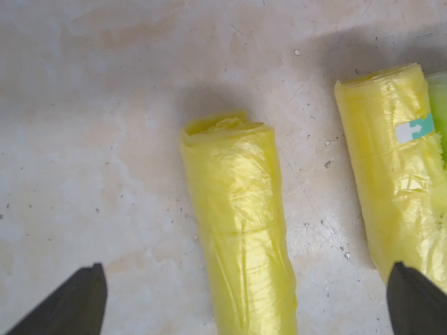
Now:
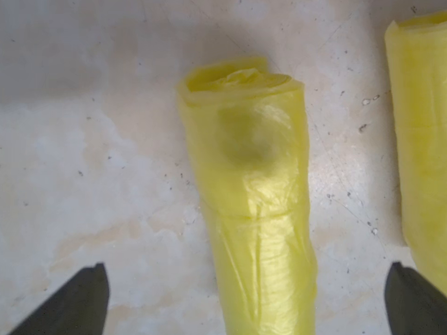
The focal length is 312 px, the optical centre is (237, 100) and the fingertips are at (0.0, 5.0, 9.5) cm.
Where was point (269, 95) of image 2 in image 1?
[246, 135]
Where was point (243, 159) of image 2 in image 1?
[228, 185]
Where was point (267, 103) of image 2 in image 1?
[245, 140]
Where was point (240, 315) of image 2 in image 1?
[231, 325]
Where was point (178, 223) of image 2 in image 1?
[177, 253]
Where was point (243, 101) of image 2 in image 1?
[228, 140]
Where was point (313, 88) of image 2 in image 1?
[285, 133]
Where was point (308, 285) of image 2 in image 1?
[288, 294]
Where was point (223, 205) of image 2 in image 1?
[215, 224]
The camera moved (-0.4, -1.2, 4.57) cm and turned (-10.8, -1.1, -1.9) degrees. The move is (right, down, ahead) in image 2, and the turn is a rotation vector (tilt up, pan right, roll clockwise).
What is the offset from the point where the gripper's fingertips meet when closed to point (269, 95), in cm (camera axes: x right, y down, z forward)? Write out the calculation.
Match in image 1: (246, 135)
Lens distortion: small, but non-square pixels can throw off triangulation
Depth ≈ 12.3 cm
Right of the camera = (x − centre x) × depth ÷ focal length = (269 − 237) × 12.3 ÷ 312 = 1.3 cm
Down from the camera = (y − centre y) × depth ÷ focal length = (95 − 100) × 12.3 ÷ 312 = -0.2 cm
Offset = (right, down, depth) − fingertips = (1.3, -0.2, 12.3) − (0.0, 5.0, 9.5) = (1.3, -5.2, 2.8) cm
Would closing now pinch that exact spot? no
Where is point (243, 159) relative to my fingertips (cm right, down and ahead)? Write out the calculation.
Match in image 1: (228, 185)
Lens distortion: small, but non-square pixels can throw off triangulation
Depth ≈ 12.4 cm
Right of the camera = (x − centre x) × depth ÷ focal length = (243 − 237) × 12.4 ÷ 312 = 0.2 cm
Down from the camera = (y − centre y) × depth ÷ focal length = (159 − 100) × 12.4 ÷ 312 = 2.3 cm
Offset = (right, down, depth) − fingertips = (0.2, 2.3, 12.4) − (0.0, 5.0, 9.5) = (0.2, -2.7, 2.9) cm
Would closing now pinch that exact spot? no
